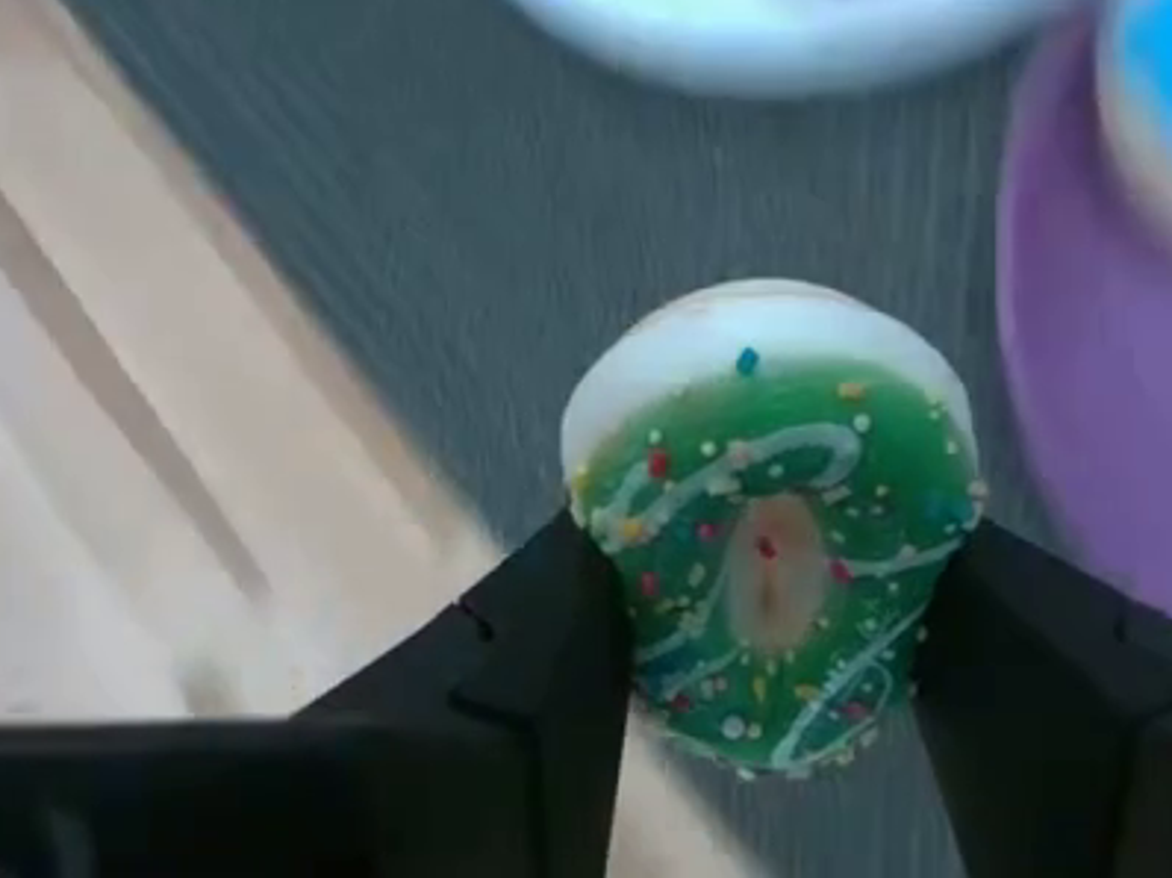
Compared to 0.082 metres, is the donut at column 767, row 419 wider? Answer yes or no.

No.

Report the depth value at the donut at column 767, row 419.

0.078 metres.

